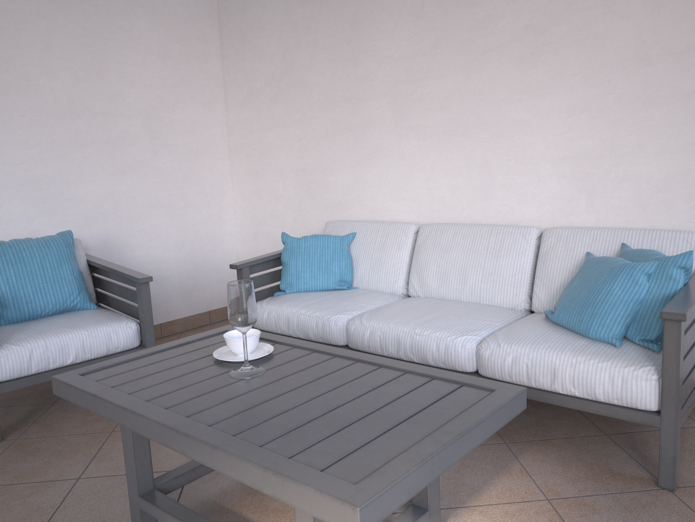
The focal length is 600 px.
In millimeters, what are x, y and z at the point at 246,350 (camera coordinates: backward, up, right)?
(-1843, -273, -309)

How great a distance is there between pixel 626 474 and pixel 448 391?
0.88 meters

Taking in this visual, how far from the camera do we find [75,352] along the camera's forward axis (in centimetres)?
274

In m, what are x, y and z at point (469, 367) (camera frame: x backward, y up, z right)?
(-2.38, -0.42, 0.48)

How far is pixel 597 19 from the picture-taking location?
2.62 m

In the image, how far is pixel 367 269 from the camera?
328 centimetres

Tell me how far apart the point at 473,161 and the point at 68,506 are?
2344 mm

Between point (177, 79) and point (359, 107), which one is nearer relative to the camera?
point (359, 107)

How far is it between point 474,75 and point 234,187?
80.1 inches

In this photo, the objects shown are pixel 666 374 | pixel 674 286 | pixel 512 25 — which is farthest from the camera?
pixel 512 25

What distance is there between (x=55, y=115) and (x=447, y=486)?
9.55 feet

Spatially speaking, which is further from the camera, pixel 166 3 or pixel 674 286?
pixel 166 3

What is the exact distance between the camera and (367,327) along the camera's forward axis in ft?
8.80

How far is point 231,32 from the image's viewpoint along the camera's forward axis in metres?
4.16

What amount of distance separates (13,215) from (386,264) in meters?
2.05

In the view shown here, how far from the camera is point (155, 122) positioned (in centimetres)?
390

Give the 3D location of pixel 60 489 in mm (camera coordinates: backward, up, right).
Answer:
(-2139, -809, -1019)

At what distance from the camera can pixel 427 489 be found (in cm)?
169

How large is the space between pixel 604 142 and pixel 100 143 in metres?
2.81

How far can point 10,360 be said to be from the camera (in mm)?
2557

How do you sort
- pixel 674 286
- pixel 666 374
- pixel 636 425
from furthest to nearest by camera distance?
pixel 636 425 → pixel 674 286 → pixel 666 374

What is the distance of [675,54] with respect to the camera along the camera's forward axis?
2.45 metres
